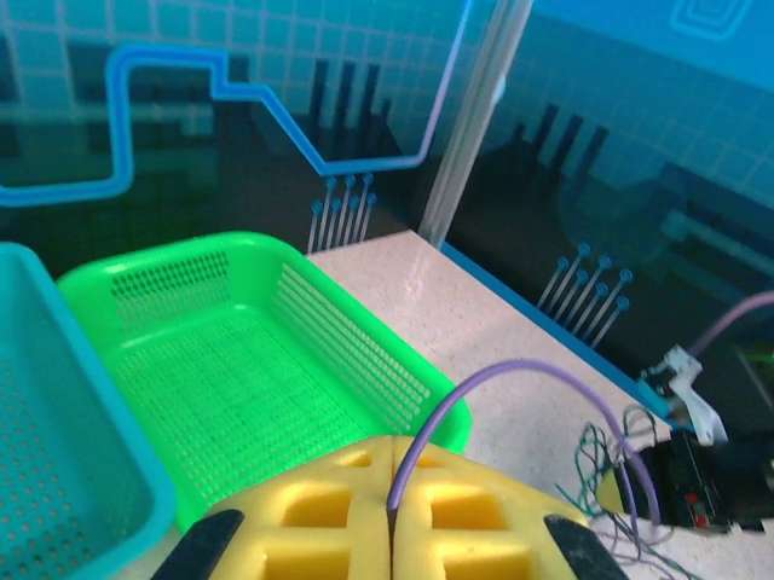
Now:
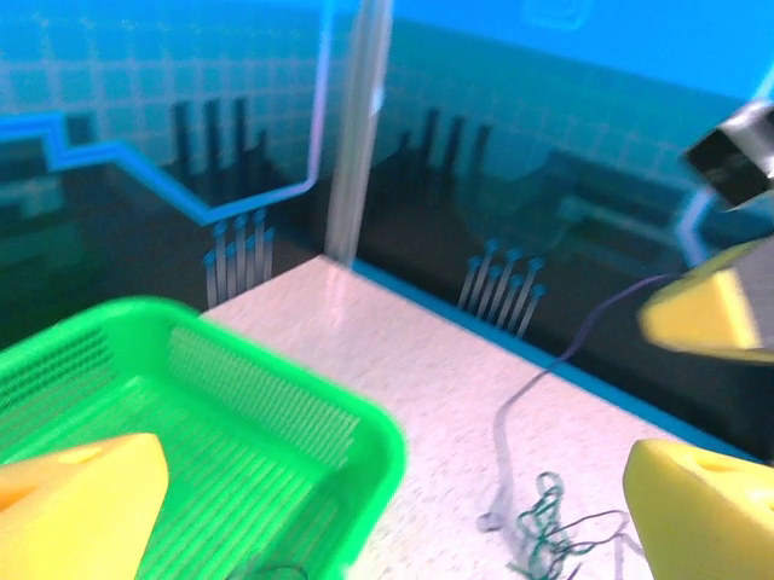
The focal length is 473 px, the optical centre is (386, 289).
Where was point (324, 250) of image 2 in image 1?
[419, 225]
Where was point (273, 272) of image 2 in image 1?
[367, 235]
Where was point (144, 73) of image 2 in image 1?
[301, 28]
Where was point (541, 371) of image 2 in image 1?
[606, 382]
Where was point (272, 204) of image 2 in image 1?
[381, 171]
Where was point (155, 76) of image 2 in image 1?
[309, 32]
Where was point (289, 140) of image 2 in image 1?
[409, 114]
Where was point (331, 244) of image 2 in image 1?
[427, 221]
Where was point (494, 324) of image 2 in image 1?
[569, 329]
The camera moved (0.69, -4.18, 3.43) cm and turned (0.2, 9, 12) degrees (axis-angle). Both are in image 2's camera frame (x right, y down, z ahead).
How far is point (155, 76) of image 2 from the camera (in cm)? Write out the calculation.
Match in image 1: (309, 32)
Lens distortion: small
Without the rotation = (309, 32) rotated by (-0.2, -9, -12) degrees = (176, 52)
Shift in y = 52 - 76 = -24 px
Pixels from centre = 52 - 289 = -237 px
Depth = (focal length · move down - pixels from centre · move ahead) / shift = (473 · (-4.18) - (-237) · 3.43) / (-24) = (-1977.14 - (-812.91)) / (-24) = -1164.23 / (-24) = 48.5 cm
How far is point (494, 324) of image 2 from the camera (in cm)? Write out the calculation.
Match in image 1: (569, 329)
Lens distortion: small
Without the rotation = (569, 329) rotated by (-0.2, -9, -12) degrees = (493, 299)
Shift in y = 299 - 324 = -25 px
Pixels from centre = 299 - 289 = 10 px
Depth = (focal length · move down - pixels from centre · move ahead) / shift = (473 · (-4.18) - 10 · 3.43) / (-25) = (-1977.14 - 34.3) / (-25) = -2011.44 / (-25) = 80.5 cm
